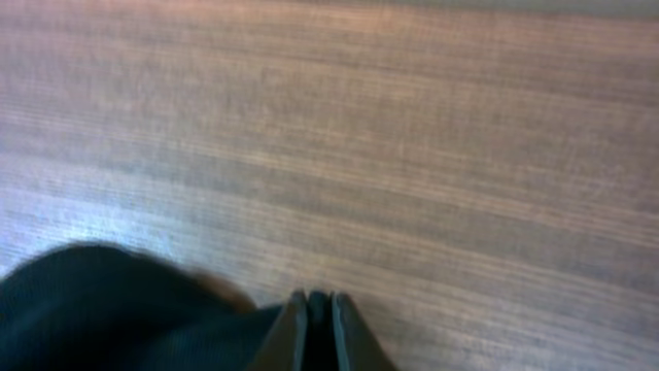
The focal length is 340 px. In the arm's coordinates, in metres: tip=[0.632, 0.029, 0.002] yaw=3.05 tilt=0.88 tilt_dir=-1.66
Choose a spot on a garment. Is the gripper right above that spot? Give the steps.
Garment: at (104, 310)
Spot straight below the gripper: (325, 309)
Error right in the picture ≈ -0.068 m
Error up in the picture ≈ 0.000 m
Picture right, in the arm's axes = (cos(yaw), sin(yaw)) = (cos(3.05), sin(3.05)) = (-0.996, 0.091)
Picture up, in the arm's axes = (-sin(yaw), cos(yaw)) = (-0.091, -0.996)
Move = error right * picture right + error up * picture up = -0.068 * (-0.996, 0.091) + 0.000 * (-0.091, -0.996) = (0.068, -0.006) m
New position = tip + move = (0.632, 0.029) + (0.068, -0.006) = (0.700, 0.023) m
Distance to move = sqrt(0.068^2 + (-0.006)^2) = 0.068 m
Lined up (within 0.02 m)? 0.068 >= 0.02, so no
